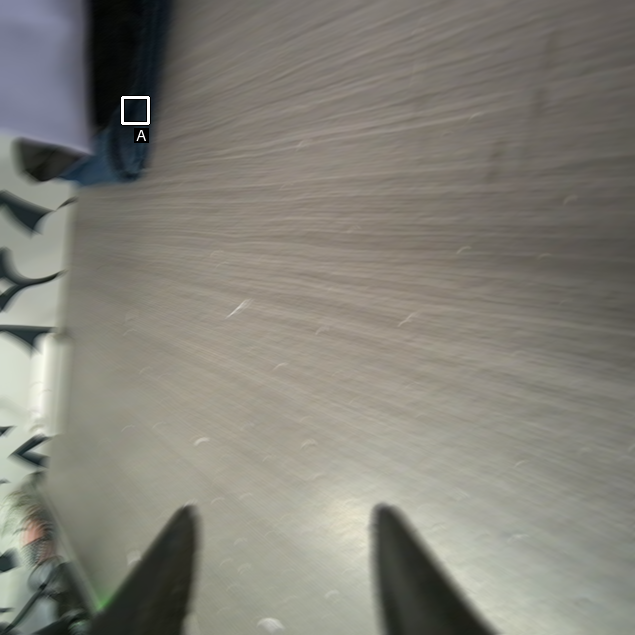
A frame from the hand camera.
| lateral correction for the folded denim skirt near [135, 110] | Left. |
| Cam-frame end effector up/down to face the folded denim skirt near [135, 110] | Up. |
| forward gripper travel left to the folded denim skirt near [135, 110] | 39.5 centimeters. |
